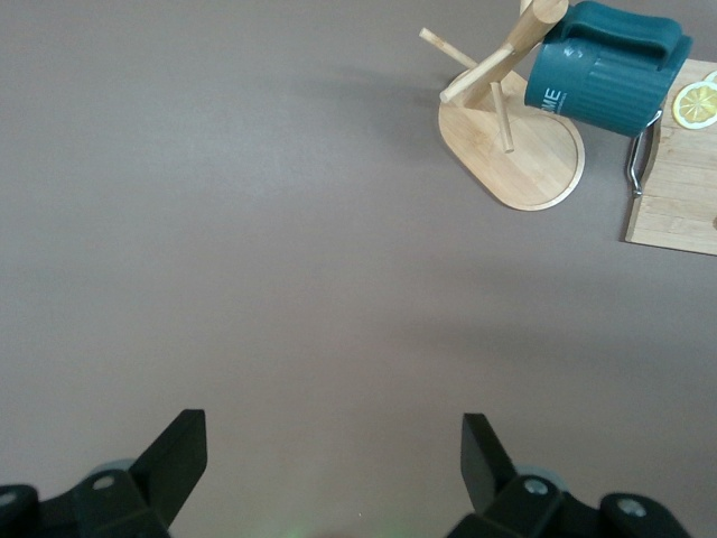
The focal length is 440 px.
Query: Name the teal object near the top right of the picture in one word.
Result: Mug
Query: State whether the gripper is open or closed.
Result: The gripper is open.
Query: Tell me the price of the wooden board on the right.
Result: Can't tell from the photo.
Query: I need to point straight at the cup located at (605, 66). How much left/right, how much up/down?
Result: 19.1 cm to the right, 20.2 cm up
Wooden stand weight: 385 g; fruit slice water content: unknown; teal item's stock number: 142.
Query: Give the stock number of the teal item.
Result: The teal item's stock number is 142.
